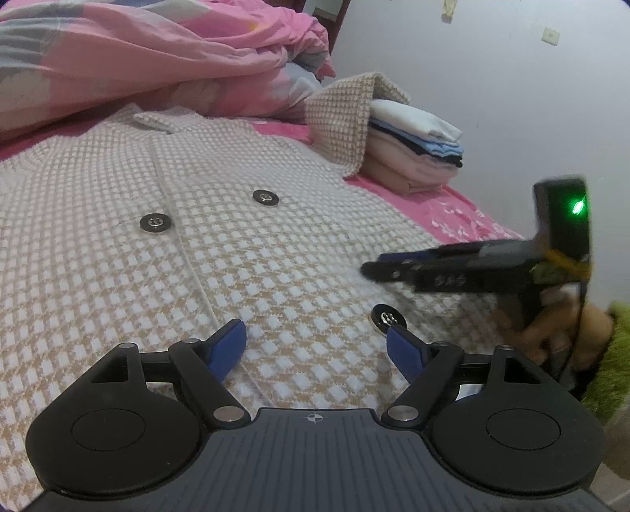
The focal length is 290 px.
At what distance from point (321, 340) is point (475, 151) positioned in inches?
52.77

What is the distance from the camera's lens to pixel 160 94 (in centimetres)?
45.4

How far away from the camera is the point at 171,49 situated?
336mm

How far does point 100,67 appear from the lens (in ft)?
0.91

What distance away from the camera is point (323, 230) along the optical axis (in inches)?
10.24

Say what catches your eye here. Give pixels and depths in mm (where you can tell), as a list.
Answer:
- beige-and-white checked coat [221, 221]: 220 mm
- green sleeve [614, 355]
- pale wall [492, 79]: 978 mm

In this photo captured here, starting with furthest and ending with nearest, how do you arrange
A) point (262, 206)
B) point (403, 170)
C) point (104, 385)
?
1. point (403, 170)
2. point (262, 206)
3. point (104, 385)

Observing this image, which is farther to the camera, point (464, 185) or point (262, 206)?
point (464, 185)

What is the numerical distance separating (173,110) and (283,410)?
0.55 m

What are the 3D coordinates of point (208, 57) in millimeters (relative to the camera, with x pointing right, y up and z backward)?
(-186, 349, -400)

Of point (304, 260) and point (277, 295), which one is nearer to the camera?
point (277, 295)

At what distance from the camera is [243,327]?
135 millimetres

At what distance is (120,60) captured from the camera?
29.1cm

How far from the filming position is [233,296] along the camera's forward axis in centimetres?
16.6

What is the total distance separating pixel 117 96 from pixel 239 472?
0.55m

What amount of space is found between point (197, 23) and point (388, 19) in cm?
149.0

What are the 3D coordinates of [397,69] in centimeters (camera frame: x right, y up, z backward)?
(44.5, 103.5, -133.1)

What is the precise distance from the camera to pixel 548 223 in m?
0.14
